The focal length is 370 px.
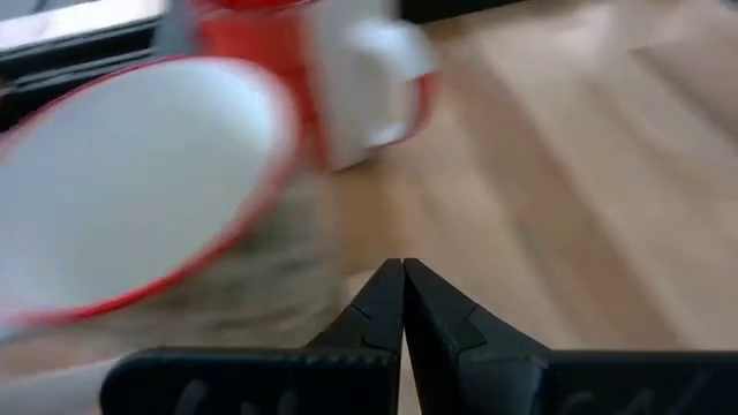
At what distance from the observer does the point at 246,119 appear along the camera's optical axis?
0.109 meters

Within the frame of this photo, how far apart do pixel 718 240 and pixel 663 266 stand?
0.031 metres

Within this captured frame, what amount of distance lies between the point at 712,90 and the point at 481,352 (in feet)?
0.883

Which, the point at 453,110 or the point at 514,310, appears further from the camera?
the point at 453,110

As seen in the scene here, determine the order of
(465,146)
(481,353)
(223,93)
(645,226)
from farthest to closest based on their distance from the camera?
1. (465,146)
2. (645,226)
3. (223,93)
4. (481,353)

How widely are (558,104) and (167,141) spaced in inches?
8.64

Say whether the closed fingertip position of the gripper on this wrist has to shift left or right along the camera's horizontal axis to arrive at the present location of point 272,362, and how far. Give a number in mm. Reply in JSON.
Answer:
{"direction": "left", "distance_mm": 19}

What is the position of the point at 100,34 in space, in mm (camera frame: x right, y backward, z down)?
(-229, -312, -150)

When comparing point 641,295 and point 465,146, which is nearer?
point 641,295

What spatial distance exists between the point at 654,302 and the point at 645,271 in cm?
1.5

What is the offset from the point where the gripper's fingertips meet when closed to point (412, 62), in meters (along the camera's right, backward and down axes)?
(0.005, -0.030, -0.075)

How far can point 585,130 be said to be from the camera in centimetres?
21.8

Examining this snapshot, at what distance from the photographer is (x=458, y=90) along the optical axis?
0.251m

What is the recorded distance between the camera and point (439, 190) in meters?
0.206

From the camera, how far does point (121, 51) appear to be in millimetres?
308

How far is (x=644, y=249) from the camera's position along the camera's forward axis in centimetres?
17.3

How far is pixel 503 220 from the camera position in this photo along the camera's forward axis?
190mm

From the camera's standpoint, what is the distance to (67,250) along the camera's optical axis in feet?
0.322

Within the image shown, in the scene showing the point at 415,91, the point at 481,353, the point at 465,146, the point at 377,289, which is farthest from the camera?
the point at 465,146

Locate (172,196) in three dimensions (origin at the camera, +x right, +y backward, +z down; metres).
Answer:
(-0.064, -0.119, -0.005)

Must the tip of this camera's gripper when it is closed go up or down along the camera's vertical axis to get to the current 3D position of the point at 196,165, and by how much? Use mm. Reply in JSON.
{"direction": "up", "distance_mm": 34}

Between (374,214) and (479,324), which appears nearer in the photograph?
(479,324)

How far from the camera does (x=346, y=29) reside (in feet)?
0.462

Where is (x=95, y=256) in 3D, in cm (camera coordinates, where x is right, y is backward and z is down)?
(-7.6, -10.2, 1.3)

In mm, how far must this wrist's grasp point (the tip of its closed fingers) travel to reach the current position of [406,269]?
15

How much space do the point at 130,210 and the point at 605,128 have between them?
0.240 m

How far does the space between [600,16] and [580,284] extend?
22.6 cm
